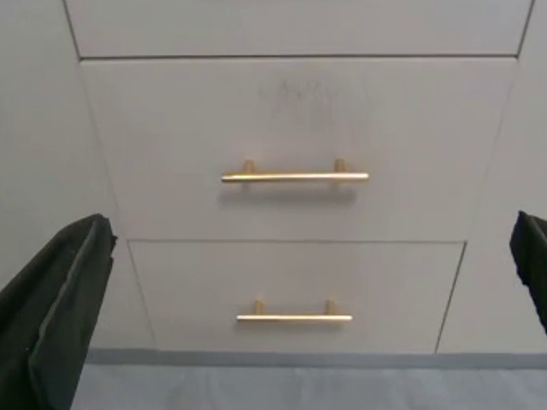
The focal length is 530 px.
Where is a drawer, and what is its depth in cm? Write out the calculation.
Location: (160, 2)
Edges: (67, 4), (529, 4)
Size in the image = 529 - 67 = 462 px
True size ≈ 37.8 cm
Distance from the camera = focal length · true size / size in the image = 530 · 37.8 / 462 = 43.4 cm
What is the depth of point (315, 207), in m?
0.569
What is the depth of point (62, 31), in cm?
45.6
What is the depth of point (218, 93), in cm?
48.8
